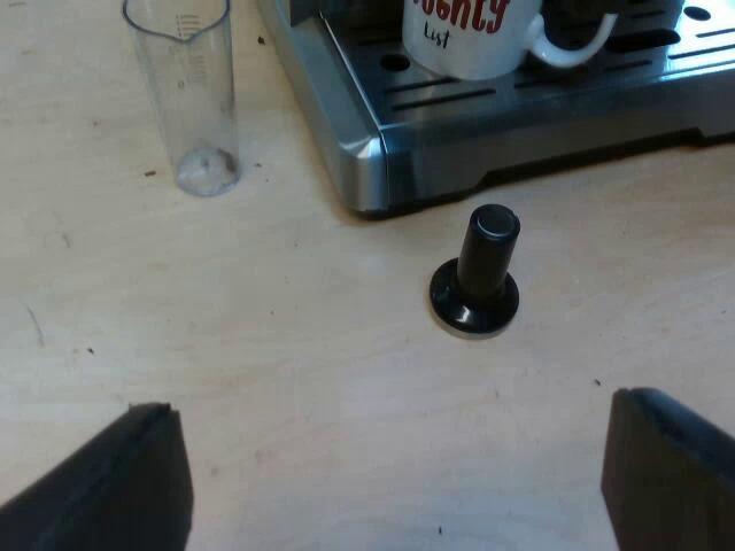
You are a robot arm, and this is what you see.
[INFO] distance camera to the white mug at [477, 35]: 39 cm.
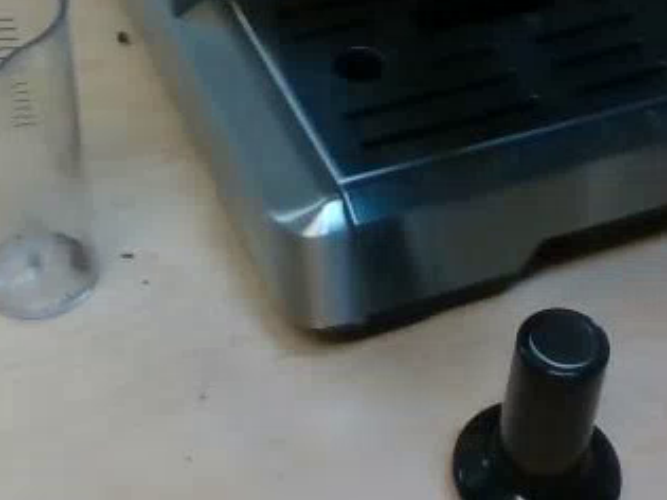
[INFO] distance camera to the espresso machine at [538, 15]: 46 cm.
